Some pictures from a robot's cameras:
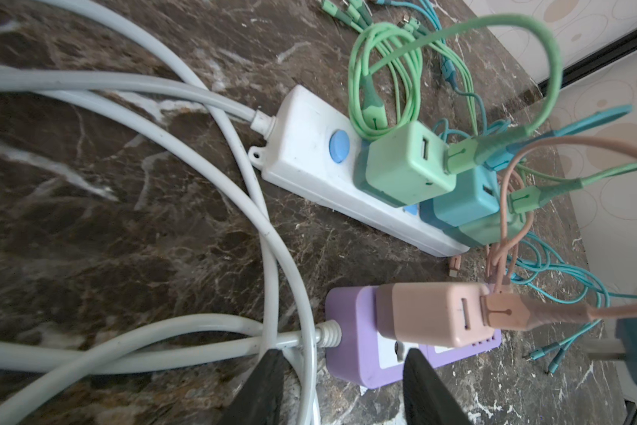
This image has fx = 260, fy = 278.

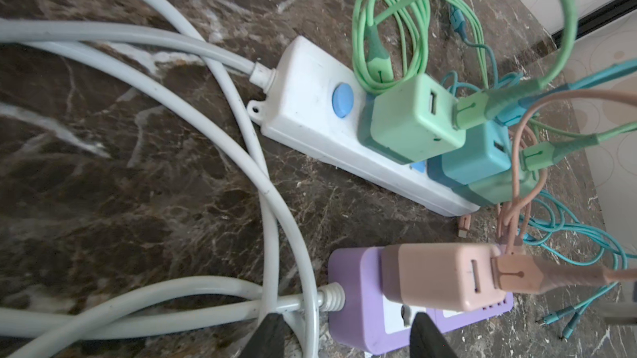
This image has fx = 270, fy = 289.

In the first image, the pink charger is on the right.
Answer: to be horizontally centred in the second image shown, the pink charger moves left.
